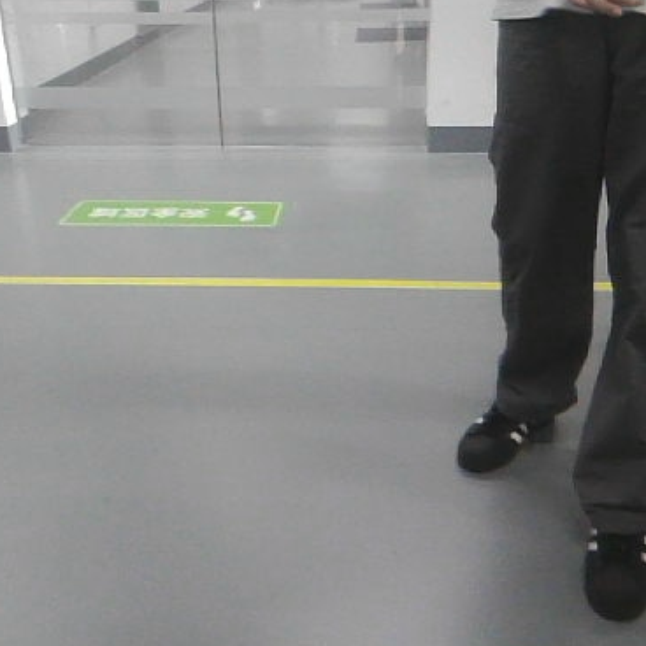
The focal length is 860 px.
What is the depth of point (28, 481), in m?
1.64
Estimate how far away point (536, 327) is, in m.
1.50
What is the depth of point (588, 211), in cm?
135.0
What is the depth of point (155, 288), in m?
2.45
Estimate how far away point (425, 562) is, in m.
1.40
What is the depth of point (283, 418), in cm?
184.4
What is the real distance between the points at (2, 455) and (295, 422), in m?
0.60
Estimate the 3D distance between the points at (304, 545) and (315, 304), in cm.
99.3
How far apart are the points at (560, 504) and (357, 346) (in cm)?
75.1
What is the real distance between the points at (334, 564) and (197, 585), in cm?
22.4
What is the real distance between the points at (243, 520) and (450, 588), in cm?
38.0
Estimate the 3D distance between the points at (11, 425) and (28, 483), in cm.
21.9
